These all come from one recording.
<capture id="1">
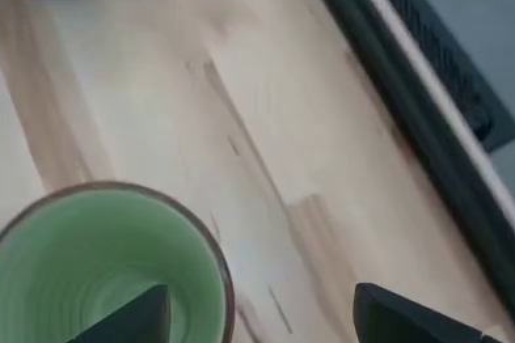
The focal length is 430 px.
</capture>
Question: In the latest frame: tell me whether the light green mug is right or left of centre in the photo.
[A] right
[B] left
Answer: B

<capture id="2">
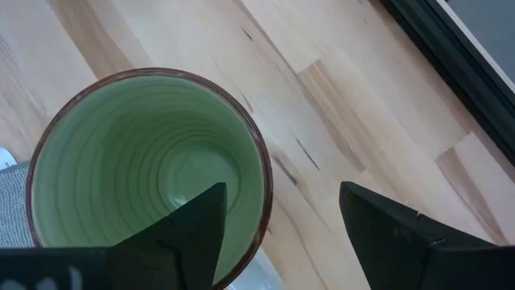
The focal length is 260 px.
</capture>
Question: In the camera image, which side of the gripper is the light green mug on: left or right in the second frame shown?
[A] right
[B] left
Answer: B

